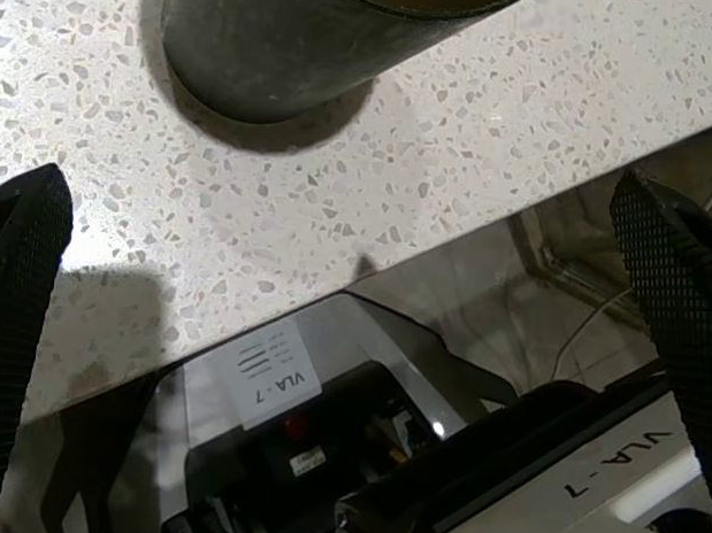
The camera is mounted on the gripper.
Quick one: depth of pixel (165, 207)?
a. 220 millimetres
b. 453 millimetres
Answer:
a
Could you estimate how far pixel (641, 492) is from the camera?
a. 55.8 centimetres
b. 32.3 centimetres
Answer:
b
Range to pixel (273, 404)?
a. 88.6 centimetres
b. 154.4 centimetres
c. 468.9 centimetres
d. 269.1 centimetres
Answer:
a
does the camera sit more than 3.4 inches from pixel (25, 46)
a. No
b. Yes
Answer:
b
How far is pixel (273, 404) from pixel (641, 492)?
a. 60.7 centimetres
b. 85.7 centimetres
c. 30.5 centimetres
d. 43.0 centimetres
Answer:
a
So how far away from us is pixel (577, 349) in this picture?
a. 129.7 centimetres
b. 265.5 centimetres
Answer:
a
